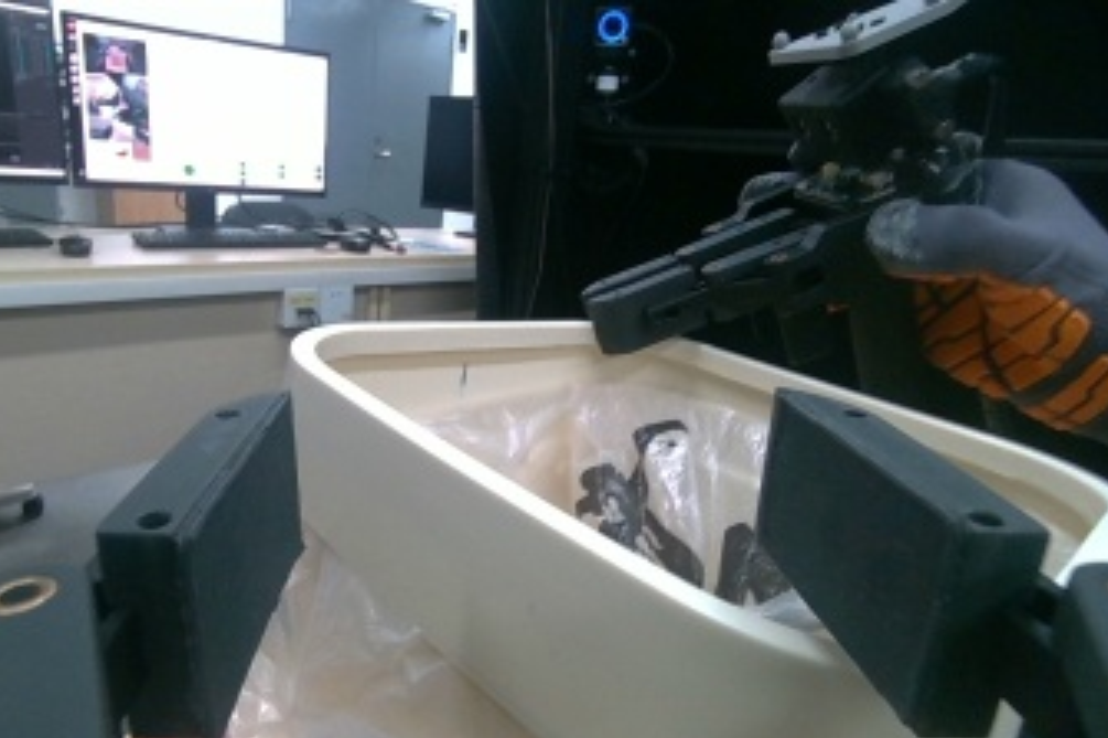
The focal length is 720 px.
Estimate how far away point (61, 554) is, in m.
1.683
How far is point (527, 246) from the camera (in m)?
1.517
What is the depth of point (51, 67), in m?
1.490
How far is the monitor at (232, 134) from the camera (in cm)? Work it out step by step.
Physical size ≈ 58.6 cm
Endpoints: (69, 109), (324, 149)
Size in the image = √((324 − 69)² + (149 − 109)²) = 258 px
Distance = focal length × physical size ÷ size in the image = 720 × 58.6 ÷ 258 = 163.5 cm
